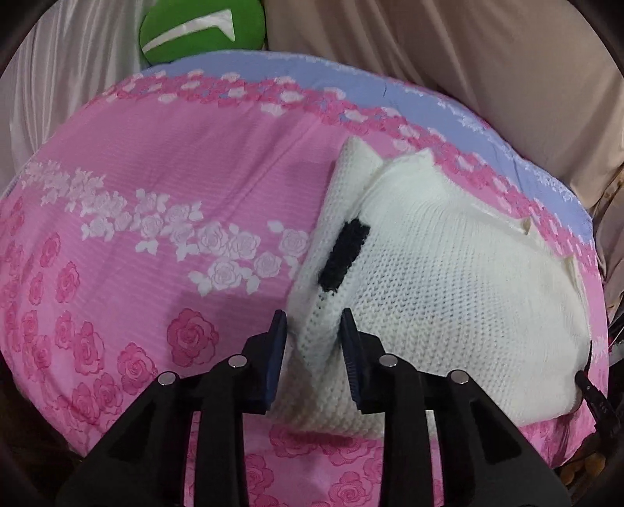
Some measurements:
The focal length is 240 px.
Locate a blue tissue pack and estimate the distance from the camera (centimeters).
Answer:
I can't answer that: there isn't a blue tissue pack in the photo.
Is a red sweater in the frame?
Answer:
no
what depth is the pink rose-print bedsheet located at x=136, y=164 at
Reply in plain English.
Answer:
Depth: 19.4 cm.
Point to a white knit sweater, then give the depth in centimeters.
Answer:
x=448, y=273, 15.6 cm
